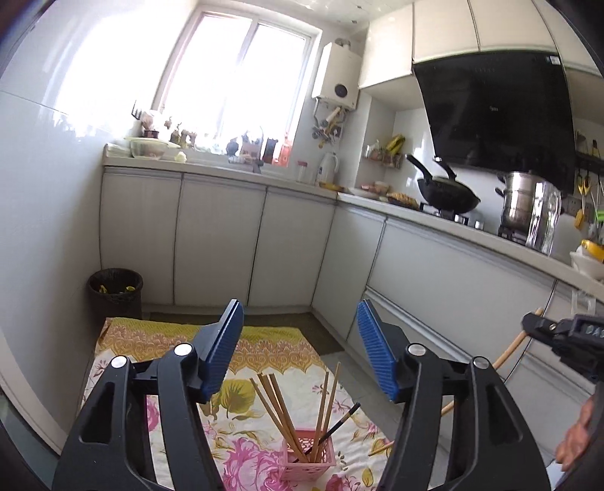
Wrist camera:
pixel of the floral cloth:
(242, 412)
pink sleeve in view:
Nope
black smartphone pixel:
Not found
